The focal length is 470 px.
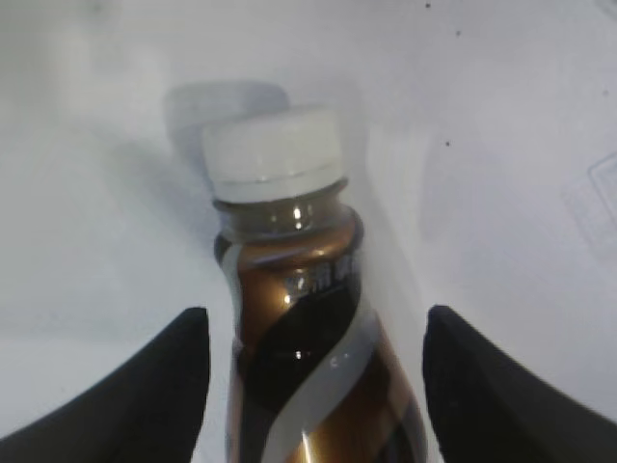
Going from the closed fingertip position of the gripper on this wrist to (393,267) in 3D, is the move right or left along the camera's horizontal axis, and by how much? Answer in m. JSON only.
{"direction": "right", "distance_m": 0.024}

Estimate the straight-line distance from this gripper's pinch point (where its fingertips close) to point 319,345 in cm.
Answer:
1.8

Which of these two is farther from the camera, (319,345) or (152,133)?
(152,133)

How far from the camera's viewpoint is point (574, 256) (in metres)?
0.144

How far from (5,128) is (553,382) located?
0.611 ft

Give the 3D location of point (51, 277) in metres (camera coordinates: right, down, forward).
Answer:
(-0.080, 0.019, 0.148)

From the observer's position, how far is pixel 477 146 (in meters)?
0.133

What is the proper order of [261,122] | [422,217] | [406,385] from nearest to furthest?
[261,122] < [406,385] < [422,217]

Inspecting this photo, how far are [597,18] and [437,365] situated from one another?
96 mm

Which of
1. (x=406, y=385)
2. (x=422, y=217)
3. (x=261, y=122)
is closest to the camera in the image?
(x=261, y=122)

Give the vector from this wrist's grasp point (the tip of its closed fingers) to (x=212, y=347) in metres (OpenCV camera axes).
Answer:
(-0.034, 0.012, 0.036)

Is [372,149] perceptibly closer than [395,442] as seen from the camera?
No

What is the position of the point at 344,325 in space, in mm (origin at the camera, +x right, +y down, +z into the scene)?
(8, 24, 104)

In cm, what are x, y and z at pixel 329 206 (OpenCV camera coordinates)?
(0.4, -0.2, 9.9)

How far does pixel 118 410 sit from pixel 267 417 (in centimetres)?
4.2

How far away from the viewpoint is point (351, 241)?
0.103 meters

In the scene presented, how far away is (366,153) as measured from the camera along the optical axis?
0.440 feet

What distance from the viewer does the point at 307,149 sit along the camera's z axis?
0.095 meters

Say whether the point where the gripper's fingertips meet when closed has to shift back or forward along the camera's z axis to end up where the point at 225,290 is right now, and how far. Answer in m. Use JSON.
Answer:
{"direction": "forward", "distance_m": 0.029}

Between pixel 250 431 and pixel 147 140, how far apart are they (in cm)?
8.1

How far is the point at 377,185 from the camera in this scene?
137 mm

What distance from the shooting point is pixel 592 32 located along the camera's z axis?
0.404 ft

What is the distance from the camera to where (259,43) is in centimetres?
12.5

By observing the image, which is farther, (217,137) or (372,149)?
(372,149)

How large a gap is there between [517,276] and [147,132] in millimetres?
117

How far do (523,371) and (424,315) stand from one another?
64 millimetres

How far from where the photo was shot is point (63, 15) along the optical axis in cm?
12.3
